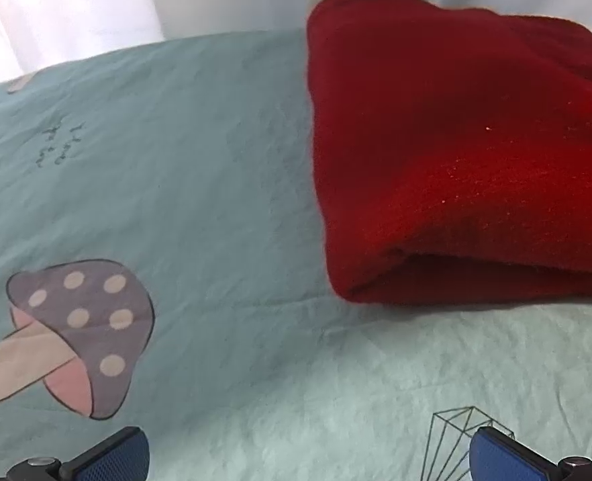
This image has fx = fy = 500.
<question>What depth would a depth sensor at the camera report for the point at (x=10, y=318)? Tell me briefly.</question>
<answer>Maybe 12.4 inches.</answer>
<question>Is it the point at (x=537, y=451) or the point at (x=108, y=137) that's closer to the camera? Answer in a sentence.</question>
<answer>The point at (x=537, y=451) sits closer.</answer>
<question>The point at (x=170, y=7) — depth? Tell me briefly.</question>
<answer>Somewhere near 21.7 inches.</answer>
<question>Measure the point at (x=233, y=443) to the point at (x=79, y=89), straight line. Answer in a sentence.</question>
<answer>The distance is about 16.9 inches.</answer>
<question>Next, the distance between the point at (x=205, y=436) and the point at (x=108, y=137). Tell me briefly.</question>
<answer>11.8 inches</answer>
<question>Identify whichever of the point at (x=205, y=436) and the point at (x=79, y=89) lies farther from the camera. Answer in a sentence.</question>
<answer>The point at (x=79, y=89) is further away.</answer>
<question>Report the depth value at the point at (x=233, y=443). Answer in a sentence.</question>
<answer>It's about 9.5 inches away.</answer>
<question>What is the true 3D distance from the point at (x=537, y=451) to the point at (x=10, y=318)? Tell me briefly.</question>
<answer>13.5 inches</answer>
